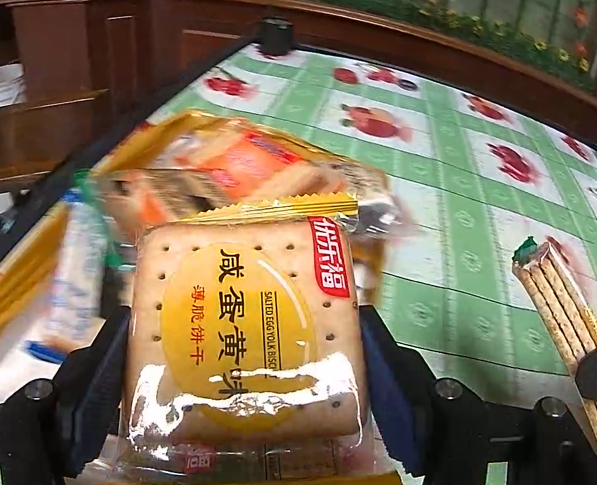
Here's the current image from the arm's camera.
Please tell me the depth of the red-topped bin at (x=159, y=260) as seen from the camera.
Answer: Not in view
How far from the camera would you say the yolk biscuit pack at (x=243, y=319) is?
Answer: 4.0 inches
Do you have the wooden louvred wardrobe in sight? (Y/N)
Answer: N
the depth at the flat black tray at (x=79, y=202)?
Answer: No flat black tray in this image
